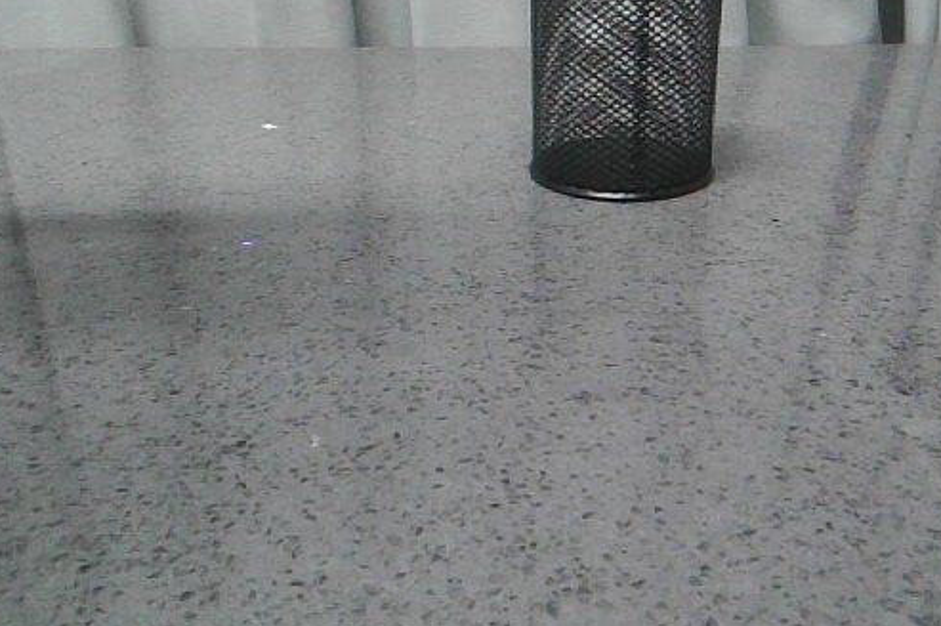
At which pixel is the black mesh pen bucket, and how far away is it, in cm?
(634, 121), 37.1 cm
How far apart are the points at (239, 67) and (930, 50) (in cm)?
51.4
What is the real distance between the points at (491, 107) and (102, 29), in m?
0.28
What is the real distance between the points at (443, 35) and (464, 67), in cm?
2.7
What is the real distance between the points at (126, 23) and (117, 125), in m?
0.07
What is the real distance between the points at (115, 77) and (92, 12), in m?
0.05
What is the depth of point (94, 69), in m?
0.67
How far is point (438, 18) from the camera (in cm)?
66.3
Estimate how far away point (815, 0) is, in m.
0.70
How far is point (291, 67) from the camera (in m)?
0.68
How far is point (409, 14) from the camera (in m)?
0.70
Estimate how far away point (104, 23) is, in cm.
66.4
